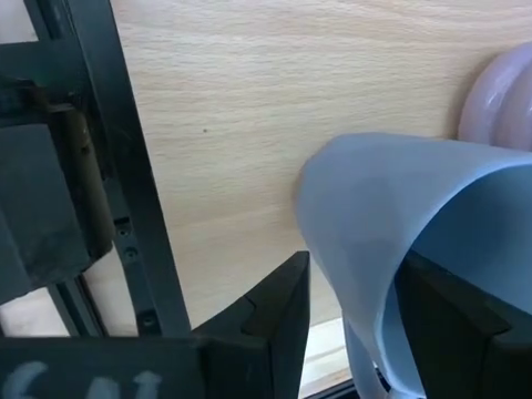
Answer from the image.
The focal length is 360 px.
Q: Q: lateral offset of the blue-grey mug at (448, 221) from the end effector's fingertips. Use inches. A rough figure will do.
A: right by 2 inches
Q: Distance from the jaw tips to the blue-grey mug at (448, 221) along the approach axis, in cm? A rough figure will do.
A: 5 centimetres
